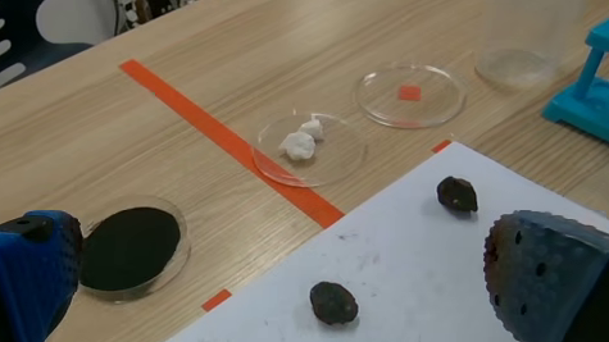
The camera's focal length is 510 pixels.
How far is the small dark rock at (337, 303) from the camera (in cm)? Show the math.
True size ≈ 2.6 cm
Opposite edges: (312, 303), (355, 303)
Apparent size = 355 − 312 = 43 px
Depth = focal length × true size ÷ apparent size = 510 × 2.6 ÷ 43 = 30.8 cm
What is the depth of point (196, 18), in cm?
60.5
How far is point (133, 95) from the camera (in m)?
0.508
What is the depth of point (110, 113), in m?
0.492
